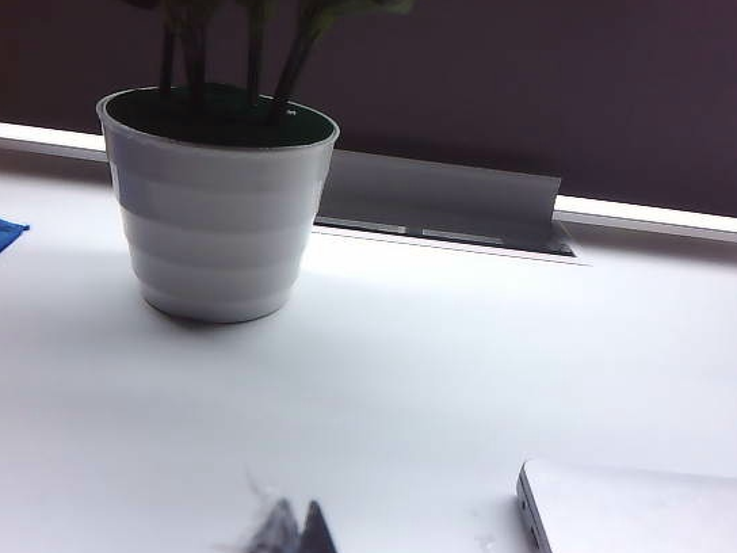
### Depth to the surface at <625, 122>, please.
72.1 cm

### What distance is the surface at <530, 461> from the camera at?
32.7 cm

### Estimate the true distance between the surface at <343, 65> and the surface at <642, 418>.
47.2 cm

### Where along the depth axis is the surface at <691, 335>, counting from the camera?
52.8 cm

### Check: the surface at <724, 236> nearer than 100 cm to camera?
yes

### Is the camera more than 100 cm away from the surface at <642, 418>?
no

